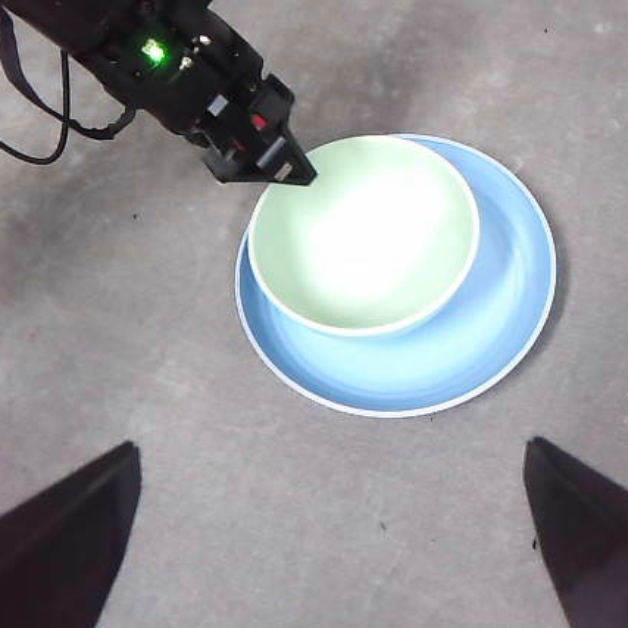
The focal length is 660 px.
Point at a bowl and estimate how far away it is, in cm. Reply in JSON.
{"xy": [365, 231], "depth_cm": 44.0}
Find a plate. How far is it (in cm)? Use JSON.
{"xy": [503, 319], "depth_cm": 41.1}
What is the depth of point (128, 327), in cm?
45.1
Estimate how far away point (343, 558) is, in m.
0.368
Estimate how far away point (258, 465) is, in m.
0.397
